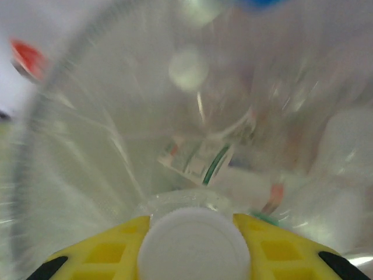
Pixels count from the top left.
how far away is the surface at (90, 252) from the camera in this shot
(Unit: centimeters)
around 6.5 centimeters
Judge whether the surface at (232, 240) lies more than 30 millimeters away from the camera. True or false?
true
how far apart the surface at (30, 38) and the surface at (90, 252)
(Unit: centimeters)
around 36.9 centimeters
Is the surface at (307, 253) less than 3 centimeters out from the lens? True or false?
false
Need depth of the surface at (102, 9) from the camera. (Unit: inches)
around 11.1 inches
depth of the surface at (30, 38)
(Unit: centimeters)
around 32.1 centimeters
